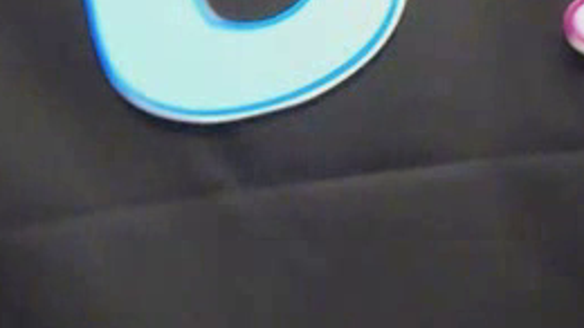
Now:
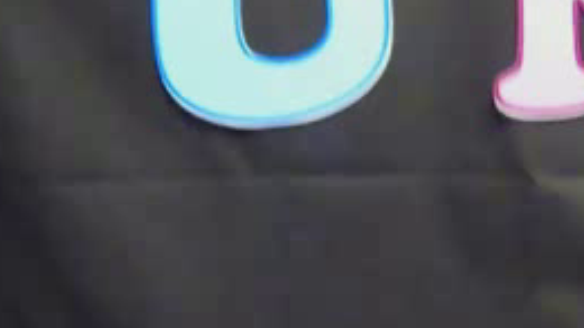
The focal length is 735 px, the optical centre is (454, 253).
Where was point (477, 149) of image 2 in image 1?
[553, 114]
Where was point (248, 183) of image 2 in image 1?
[245, 198]
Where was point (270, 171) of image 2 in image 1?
[272, 180]
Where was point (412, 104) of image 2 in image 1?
[449, 58]
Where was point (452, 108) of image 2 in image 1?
[508, 58]
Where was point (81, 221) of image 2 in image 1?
[49, 267]
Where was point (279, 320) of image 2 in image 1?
out of view
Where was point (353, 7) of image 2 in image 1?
out of view
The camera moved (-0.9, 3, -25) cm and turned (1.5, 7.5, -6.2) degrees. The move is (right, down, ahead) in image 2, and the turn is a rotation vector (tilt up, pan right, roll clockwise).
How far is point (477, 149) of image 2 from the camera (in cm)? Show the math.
In image 1: (553, 114)
Lens distortion: too large to triangulate
Depth by eye ≈ 78.3 cm
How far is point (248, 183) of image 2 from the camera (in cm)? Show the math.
In image 1: (245, 198)
Lens distortion: too large to triangulate
Depth by eye ≈ 80.9 cm
